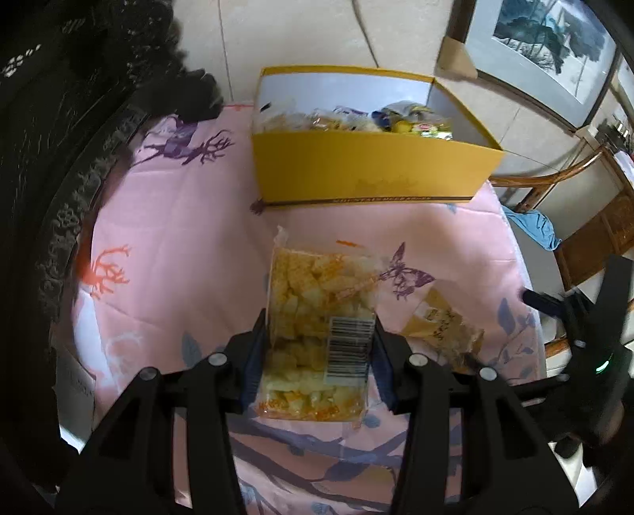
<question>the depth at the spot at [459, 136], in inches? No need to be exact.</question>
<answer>~13 in.</answer>
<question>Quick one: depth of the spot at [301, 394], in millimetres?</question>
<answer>~95 mm.</answer>
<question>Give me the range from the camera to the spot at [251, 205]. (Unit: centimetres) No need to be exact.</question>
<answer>~32 cm.</answer>
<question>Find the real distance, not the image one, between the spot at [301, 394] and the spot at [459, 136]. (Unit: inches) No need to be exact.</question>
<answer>~17 in.</answer>
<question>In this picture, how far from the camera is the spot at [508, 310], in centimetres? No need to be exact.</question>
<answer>~26 cm.</answer>
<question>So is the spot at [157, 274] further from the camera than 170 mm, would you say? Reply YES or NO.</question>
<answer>YES.</answer>
